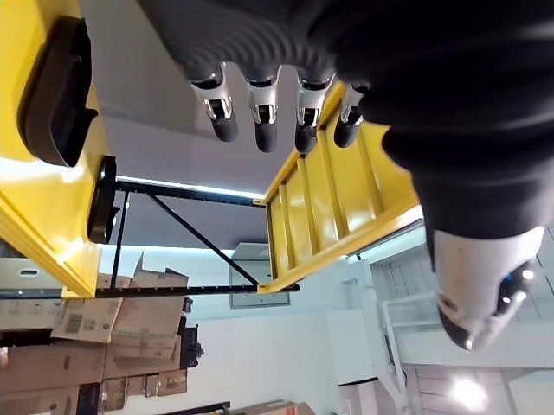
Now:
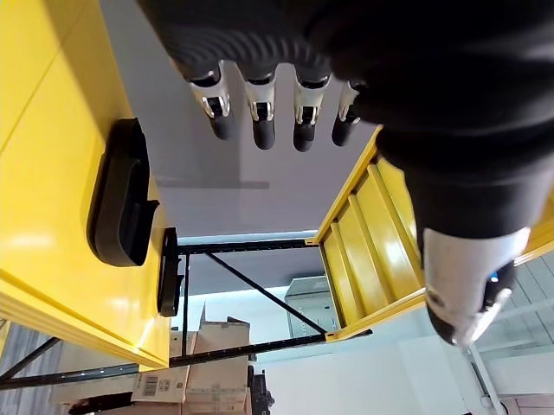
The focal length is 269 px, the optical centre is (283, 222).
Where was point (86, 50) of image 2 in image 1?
out of view
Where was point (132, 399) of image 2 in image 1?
[52, 335]
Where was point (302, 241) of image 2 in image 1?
[250, 200]
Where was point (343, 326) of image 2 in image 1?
[274, 278]
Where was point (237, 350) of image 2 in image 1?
[170, 290]
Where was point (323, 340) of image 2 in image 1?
[254, 291]
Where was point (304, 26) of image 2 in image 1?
on the gripper
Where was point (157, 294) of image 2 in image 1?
[88, 218]
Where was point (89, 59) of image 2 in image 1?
out of view
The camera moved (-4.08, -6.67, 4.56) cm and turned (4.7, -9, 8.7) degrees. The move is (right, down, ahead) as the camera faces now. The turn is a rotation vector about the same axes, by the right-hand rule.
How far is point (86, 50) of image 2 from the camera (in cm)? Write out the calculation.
Match in image 1: out of view, so can't triangulate
Estimated depth ≈ 34.1 cm
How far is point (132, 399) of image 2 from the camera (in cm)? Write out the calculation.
Match in image 1: (52, 335)
Lens distortion: small
With the camera's turn undone = (52, 335) rotated by (-4.7, 9, -8.7) degrees = (129, 377)
Disparity in y = 377 - 399 = -22 px
Pixels from centre = 377 - 222 = 155 px
Depth = (focal length · move down - pixels from centre · move ahead) / disparity = (269 · (-6.67) - 155 · 4.56) / (-22) = (-1794.23 - 706.8) / (-22) = -2501.03 / (-22) = 113.7 cm
